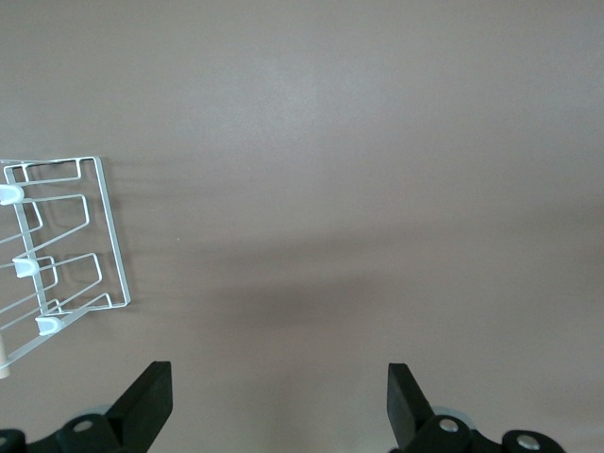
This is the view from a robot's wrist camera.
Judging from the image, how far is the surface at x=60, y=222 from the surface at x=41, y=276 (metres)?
Roughly 0.094m.
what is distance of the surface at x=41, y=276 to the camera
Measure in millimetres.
Looks like 555mm.
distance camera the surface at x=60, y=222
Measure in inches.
I'd say 21.2in.
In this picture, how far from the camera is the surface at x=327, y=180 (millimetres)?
Looks like 531mm.
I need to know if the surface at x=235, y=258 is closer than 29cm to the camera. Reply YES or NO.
NO
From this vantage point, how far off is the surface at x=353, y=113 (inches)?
The camera is 20.2in from the surface at x=353, y=113.
